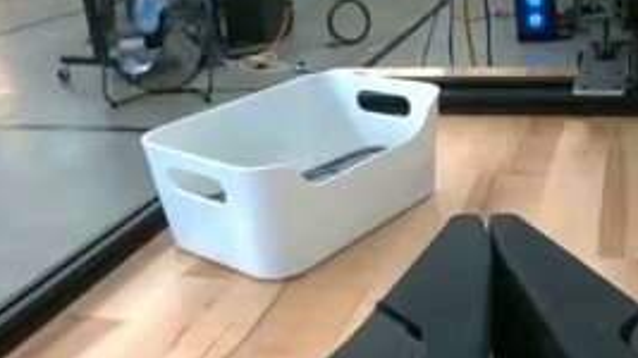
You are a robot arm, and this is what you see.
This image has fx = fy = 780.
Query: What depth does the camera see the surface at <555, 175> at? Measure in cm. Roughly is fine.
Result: About 44 cm.
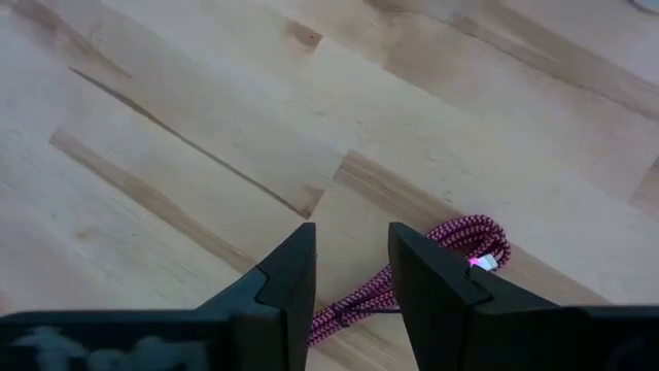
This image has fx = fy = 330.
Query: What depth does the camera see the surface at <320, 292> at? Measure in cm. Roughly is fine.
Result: About 17 cm.
